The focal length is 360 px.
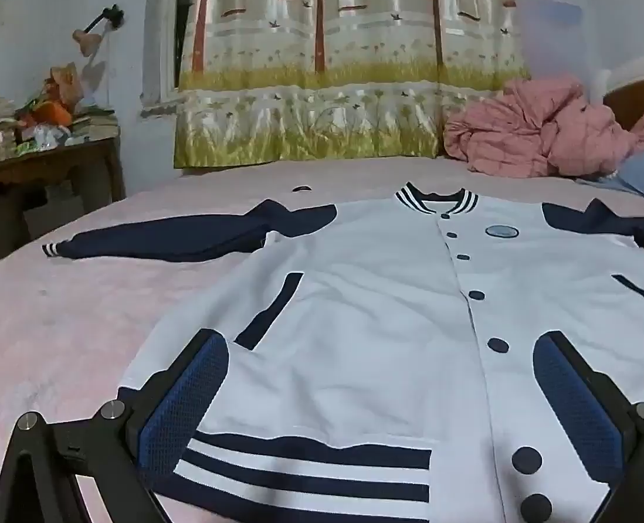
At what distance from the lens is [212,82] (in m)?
1.31

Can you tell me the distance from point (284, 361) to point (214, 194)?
0.82 metres

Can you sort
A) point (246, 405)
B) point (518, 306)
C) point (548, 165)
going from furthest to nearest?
1. point (548, 165)
2. point (518, 306)
3. point (246, 405)

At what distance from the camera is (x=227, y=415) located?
0.22 meters

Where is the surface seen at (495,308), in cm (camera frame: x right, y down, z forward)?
(17.2, 5.0, 33.1)

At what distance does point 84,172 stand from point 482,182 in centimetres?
180.1

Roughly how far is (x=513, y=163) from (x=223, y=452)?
1.22 metres

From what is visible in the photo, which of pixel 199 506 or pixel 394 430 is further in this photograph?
pixel 394 430

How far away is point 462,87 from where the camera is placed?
52.39 inches

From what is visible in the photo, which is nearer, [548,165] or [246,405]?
[246,405]

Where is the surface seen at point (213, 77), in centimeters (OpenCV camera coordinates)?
(-47.9, -74.3, 130.9)

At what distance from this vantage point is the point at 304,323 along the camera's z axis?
0.34 metres

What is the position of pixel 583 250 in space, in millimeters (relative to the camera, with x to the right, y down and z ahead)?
(391, -9, 439)

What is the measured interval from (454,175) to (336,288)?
851mm

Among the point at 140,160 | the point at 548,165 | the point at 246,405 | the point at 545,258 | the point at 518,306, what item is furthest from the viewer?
the point at 140,160

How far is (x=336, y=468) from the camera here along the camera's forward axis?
173 millimetres

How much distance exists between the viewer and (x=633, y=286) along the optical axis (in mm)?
313

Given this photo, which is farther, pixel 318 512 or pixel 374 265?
pixel 374 265

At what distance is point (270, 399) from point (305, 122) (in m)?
1.40

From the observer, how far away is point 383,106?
4.514ft

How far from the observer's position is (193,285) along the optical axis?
451 mm

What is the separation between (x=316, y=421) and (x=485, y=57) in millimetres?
1594

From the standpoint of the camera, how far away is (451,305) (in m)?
0.35
